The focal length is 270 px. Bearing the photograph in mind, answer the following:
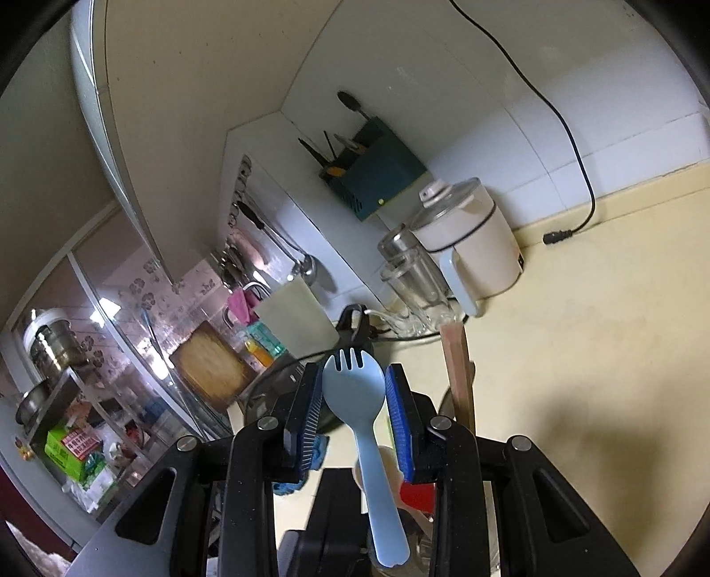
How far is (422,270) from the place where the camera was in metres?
0.513

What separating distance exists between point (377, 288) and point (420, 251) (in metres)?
0.191

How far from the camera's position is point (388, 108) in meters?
0.467

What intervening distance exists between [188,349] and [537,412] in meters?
1.434

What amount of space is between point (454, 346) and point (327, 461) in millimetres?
394

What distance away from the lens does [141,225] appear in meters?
0.576

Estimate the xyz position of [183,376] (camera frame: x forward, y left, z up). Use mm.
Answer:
(1177, 859, -377)

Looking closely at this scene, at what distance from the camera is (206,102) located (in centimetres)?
38.9

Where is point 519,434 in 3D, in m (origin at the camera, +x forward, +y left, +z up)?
(0.219, -0.173, -0.135)

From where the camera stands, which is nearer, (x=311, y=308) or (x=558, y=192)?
(x=558, y=192)

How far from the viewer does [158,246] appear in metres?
0.770

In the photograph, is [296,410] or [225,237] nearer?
[296,410]

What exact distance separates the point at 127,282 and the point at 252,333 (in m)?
0.809

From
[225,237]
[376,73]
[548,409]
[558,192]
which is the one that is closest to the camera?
[548,409]

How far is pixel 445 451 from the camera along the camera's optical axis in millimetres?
66

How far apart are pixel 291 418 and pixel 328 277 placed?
2.220 ft

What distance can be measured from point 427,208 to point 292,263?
492 mm

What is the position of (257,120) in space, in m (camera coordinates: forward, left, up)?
(0.590, 0.254, 0.497)

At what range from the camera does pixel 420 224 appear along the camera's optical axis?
0.452 m

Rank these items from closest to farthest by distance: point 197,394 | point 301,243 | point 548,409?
point 548,409, point 301,243, point 197,394

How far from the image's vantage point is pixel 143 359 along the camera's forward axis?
113.1cm

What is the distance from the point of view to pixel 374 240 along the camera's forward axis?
69.0 cm

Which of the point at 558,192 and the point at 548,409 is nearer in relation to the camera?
the point at 548,409
